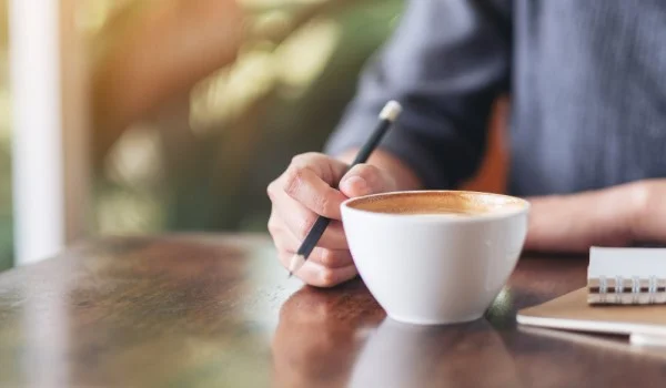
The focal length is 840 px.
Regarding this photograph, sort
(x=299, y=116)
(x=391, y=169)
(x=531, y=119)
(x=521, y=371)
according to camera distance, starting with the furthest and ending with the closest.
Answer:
1. (x=299, y=116)
2. (x=531, y=119)
3. (x=391, y=169)
4. (x=521, y=371)

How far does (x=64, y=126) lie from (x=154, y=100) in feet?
0.82

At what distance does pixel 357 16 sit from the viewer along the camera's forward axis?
85.0 inches

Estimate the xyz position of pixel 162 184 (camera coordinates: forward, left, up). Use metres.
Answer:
(2.28, 0.46, 0.03)

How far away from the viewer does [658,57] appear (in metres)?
1.16

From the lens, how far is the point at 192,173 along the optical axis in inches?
89.0

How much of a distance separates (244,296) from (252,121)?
148cm

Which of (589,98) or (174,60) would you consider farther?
(174,60)

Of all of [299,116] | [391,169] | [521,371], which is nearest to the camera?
[521,371]

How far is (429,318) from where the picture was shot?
640mm

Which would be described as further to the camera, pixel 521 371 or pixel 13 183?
pixel 13 183

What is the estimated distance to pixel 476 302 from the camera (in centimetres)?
64

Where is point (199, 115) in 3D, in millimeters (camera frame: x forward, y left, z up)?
(2221, 355, 208)

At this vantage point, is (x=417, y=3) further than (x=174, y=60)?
No

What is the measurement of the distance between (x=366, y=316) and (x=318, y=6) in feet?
5.25

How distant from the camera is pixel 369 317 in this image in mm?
665

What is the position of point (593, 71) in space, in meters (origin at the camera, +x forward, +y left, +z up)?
(1.21, -0.38, 0.18)

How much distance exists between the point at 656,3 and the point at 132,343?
0.88 meters

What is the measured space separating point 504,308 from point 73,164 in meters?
1.82

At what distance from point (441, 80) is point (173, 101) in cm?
111

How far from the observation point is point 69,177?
2.29 m

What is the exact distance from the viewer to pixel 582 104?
124cm

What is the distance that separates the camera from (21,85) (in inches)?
86.2
